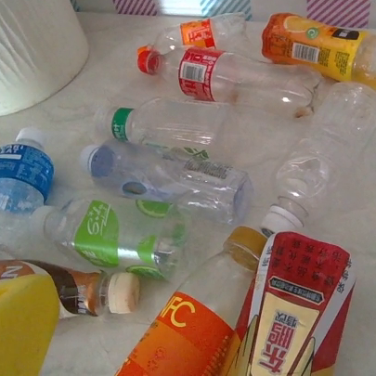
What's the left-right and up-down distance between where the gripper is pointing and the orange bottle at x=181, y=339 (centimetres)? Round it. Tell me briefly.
3 cm to the left and 14 cm down, roughly.

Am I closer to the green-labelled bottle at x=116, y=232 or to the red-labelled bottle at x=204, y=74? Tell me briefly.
Nearer: the green-labelled bottle

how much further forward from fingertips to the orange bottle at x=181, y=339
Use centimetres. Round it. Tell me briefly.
9 cm or so.

